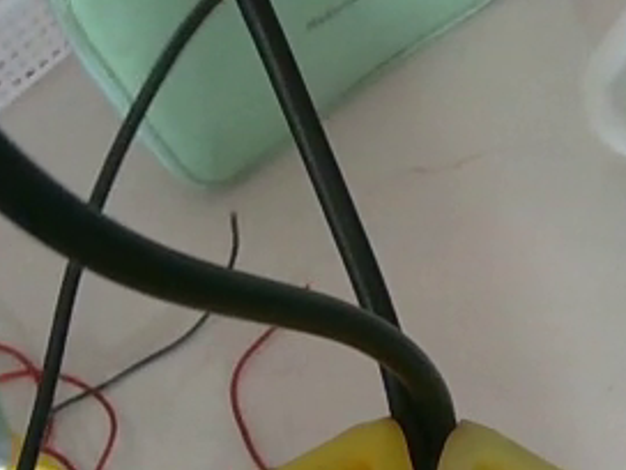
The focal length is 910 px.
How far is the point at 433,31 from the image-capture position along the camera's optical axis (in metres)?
0.544

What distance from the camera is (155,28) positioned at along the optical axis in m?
0.414

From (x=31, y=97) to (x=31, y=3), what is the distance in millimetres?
98

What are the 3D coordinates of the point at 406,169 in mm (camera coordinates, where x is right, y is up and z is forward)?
(56, 39, 530)

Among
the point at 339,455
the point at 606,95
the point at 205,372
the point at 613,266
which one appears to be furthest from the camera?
the point at 205,372

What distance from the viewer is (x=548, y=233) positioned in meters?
0.493

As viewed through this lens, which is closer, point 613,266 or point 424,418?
point 424,418

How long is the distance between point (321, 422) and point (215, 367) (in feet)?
0.223

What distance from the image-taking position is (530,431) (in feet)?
1.489

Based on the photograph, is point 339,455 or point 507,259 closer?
point 339,455

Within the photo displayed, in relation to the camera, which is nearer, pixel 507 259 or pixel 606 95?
pixel 606 95

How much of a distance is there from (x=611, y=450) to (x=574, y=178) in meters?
0.151

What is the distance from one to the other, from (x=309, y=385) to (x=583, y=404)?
143 mm

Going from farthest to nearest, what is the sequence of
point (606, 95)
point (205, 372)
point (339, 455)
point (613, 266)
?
point (205, 372) → point (613, 266) → point (606, 95) → point (339, 455)

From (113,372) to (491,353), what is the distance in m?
0.208

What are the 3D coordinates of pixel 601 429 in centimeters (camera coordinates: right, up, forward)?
(14.4, -9.6, 44.5)

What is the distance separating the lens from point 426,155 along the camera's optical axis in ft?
1.740

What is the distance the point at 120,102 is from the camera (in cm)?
44.2

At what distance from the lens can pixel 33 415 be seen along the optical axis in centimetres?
48.6

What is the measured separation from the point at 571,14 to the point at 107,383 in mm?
351

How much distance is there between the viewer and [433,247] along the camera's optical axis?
1.661 feet

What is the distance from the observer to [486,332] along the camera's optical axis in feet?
1.573

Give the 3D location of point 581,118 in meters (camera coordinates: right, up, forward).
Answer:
(0.158, 0.068, 0.516)
